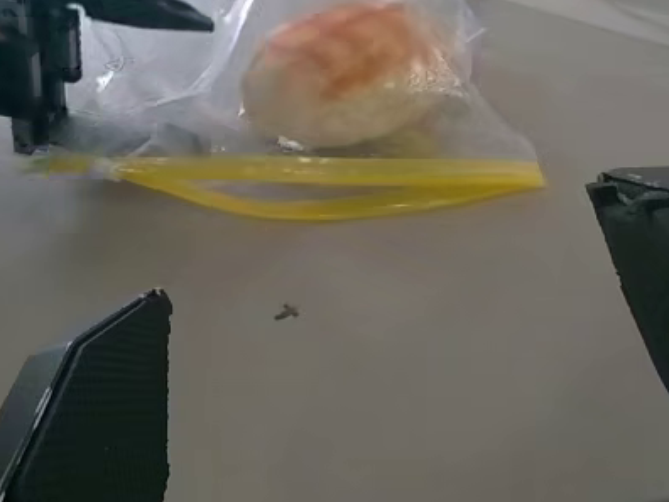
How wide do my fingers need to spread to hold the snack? 91 millimeters
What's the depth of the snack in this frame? 273 millimeters
